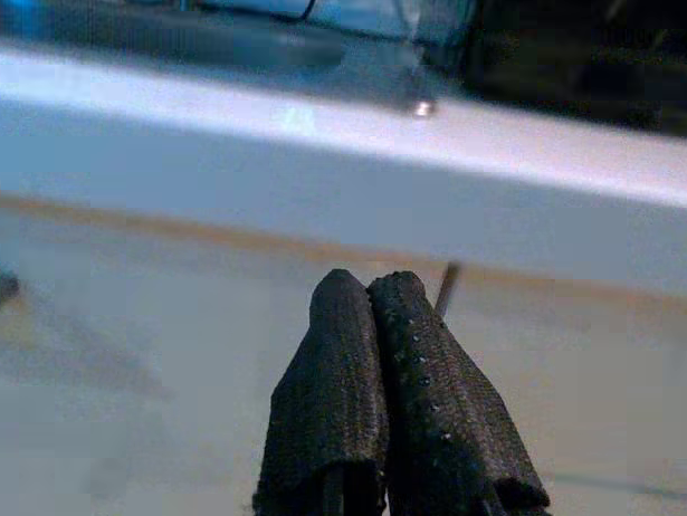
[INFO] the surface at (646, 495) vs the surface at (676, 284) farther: the surface at (646, 495)
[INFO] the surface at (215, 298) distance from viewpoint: 18.1 cm
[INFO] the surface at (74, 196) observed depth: 14.8 cm
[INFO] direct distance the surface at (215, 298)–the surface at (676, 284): 17.1 cm
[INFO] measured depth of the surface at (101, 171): 14.3 cm
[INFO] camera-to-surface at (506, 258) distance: 15.8 cm
